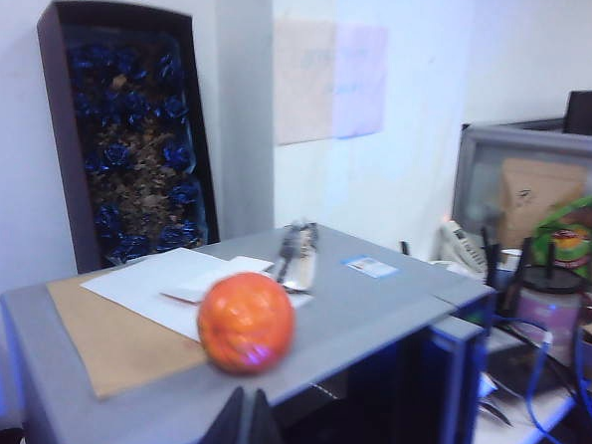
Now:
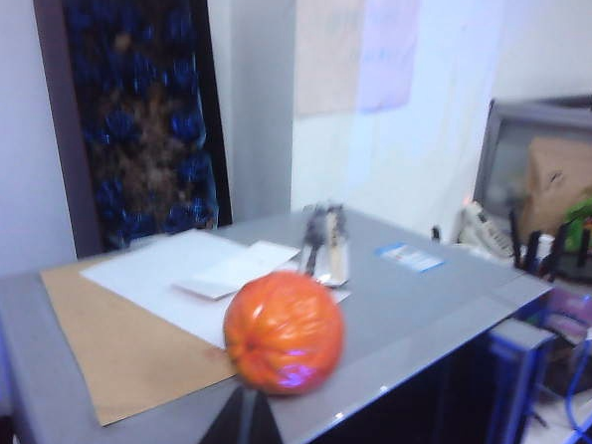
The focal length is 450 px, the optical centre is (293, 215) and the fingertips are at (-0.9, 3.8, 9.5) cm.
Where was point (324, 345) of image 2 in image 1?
[276, 330]
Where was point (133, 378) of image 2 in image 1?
[125, 364]
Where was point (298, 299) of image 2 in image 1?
[254, 291]
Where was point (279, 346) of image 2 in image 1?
[238, 331]
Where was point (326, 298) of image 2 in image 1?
[279, 292]
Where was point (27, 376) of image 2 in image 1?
[38, 365]
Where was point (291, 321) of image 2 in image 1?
[248, 310]
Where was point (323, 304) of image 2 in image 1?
[276, 296]
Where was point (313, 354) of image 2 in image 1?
[267, 337]
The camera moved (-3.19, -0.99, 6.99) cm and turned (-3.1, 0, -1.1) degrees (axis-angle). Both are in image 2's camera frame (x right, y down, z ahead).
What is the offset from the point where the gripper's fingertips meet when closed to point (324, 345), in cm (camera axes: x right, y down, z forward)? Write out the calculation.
In image 1: (276, 330)
Lens distortion: small
Without the rotation = (276, 330) rotated by (3.1, 0, 1.1) degrees = (274, 304)
Parallax in x = 274 - 324 = -50 px
Pixels from centre = 274 - 293 = -19 px
Depth = (focal length * move right - pixels from centre * move ahead) / parallax = (450 * (-3.19) - (-19) * 6.99) / (-50) = (-1435.5 - (-132.81)) / (-50) = -1302.69 / (-50) = 26.1 cm
Right of the camera = (x - centre x) * depth / focal length = (324 - 293) * 26.1 / 450 = 1.8 cm
Down from the camera = (y - centre y) * depth / focal length = (345 - 215) * 26.1 / 450 = 7.5 cm
Offset = (right, down, depth) - fingertips = (1.8, 7.5, 26.1) - (-0.9, 3.8, 9.5) = (2.7, 3.7, 16.6) cm
Would closing now pinch that exact spot? no
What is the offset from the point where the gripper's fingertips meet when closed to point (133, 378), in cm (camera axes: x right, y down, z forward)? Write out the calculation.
In image 1: (125, 364)
Lens distortion: small
Without the rotation = (125, 364) rotated by (3.1, 0, 1.1) degrees = (125, 334)
Parallax in y = 334 - 378 = -44 px
Pixels from centre = 334 - 215 = 119 px
Depth = (focal length * move down - pixels from centre * move ahead) / parallax = (450 * (-0.99) - 119 * 6.99) / (-44) = (-445.5 - 831.81) / (-44) = -1277.31 / (-44) = 29.0 cm
Right of the camera ~ -10.2 cm
Down from the camera ~ 10.5 cm
Offset = (right, down, depth) - fingertips = (-10.2, 10.5, 29.0) - (-0.9, 3.8, 9.5) = (-9.3, 6.7, 19.5) cm
Would closing now pinch that exact spot? no
